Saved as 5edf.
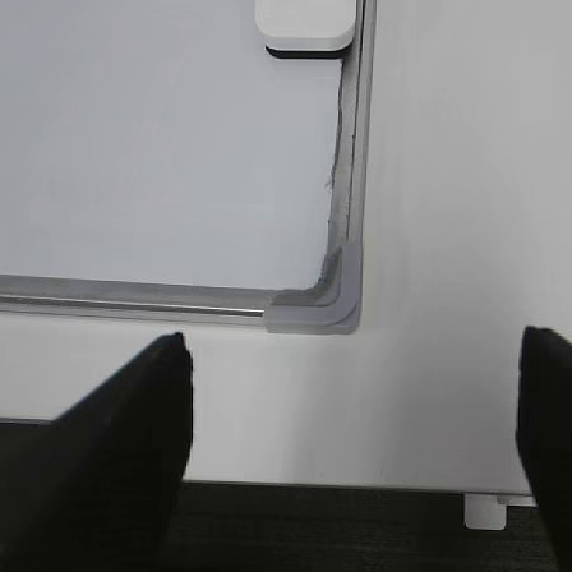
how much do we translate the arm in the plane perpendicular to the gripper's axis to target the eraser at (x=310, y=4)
2.0 cm left, 4.7 cm up
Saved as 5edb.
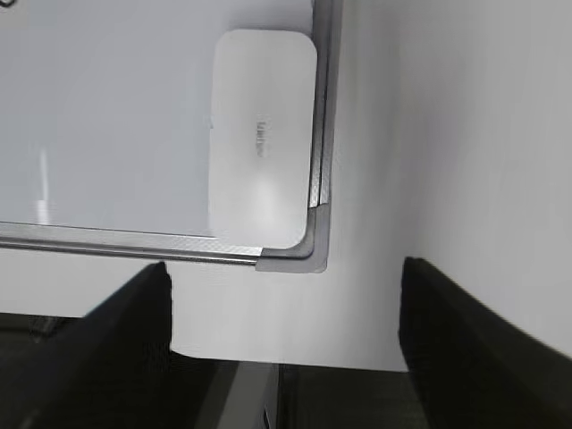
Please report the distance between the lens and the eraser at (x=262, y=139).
28.5 cm
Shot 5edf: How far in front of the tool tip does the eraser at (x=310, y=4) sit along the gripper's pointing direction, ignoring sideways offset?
30.4 cm
